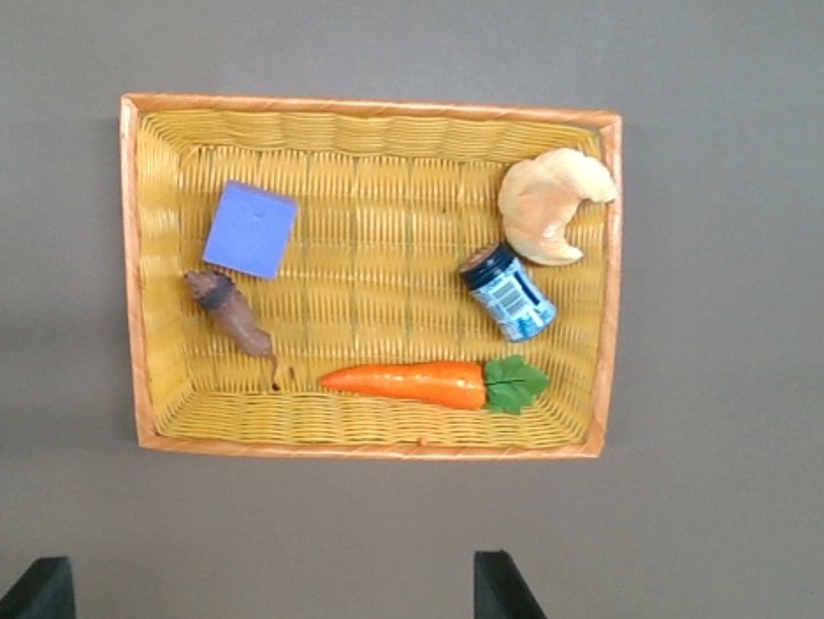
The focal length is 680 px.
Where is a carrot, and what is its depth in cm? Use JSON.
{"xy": [506, 384], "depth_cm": 58.5}
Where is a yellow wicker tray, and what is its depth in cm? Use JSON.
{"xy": [394, 182], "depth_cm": 58.8}
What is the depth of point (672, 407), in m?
0.632
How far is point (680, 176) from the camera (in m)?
0.599
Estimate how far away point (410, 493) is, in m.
0.637
